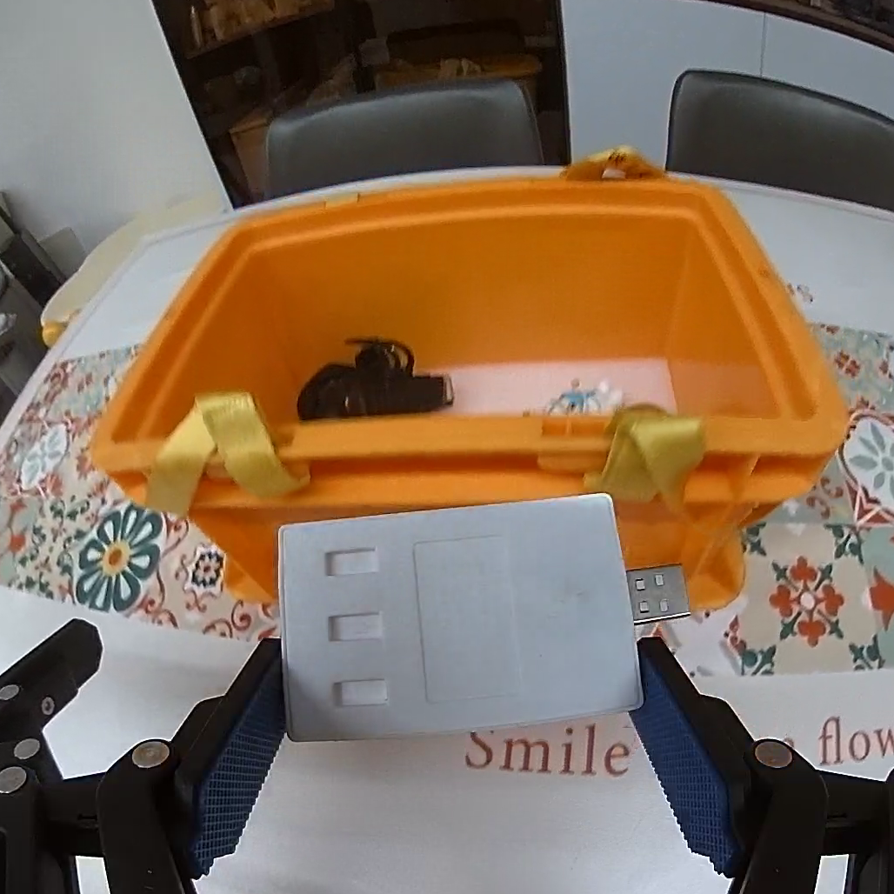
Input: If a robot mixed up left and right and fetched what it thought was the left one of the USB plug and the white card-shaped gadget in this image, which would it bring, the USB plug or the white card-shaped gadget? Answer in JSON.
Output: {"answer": "the USB plug"}
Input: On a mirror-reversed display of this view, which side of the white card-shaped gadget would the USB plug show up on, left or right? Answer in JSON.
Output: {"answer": "left"}
